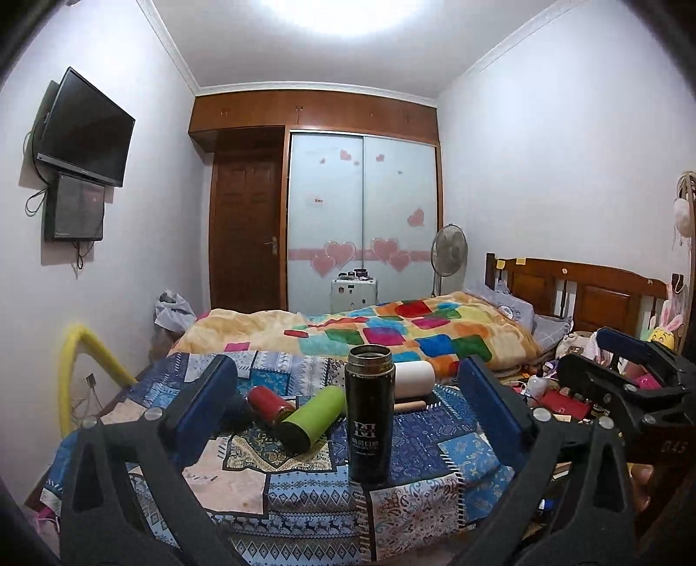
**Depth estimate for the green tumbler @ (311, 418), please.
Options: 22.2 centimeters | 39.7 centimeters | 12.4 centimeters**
39.7 centimeters

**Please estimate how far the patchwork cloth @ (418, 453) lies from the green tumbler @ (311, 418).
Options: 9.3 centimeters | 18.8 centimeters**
18.8 centimeters

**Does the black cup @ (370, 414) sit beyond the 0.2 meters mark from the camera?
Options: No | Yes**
Yes

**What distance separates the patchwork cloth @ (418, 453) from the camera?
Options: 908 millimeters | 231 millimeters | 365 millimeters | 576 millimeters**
365 millimeters

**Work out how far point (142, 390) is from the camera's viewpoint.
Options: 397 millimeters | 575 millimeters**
575 millimeters

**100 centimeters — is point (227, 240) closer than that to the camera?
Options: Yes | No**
No

